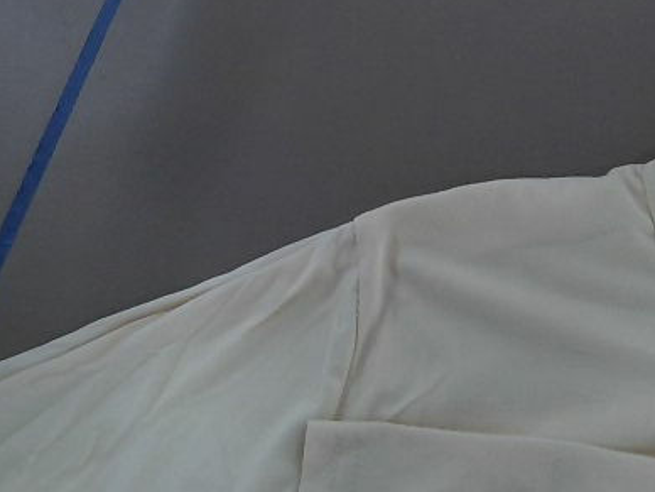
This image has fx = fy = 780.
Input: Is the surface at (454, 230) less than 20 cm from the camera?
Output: No
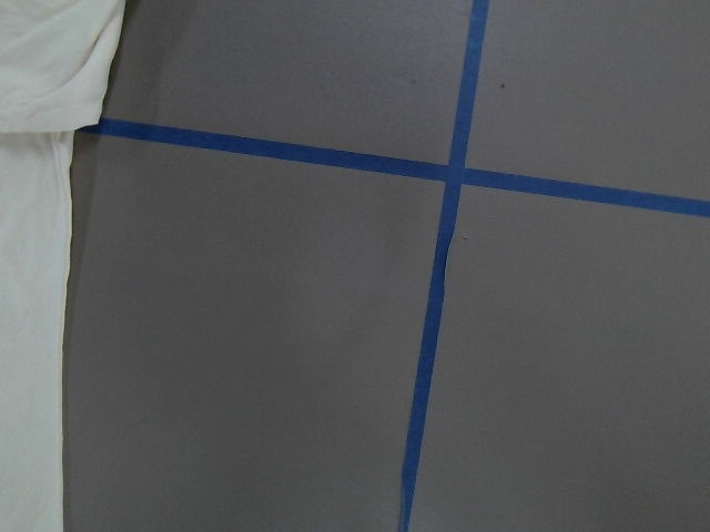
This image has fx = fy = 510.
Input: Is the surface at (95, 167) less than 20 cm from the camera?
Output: No
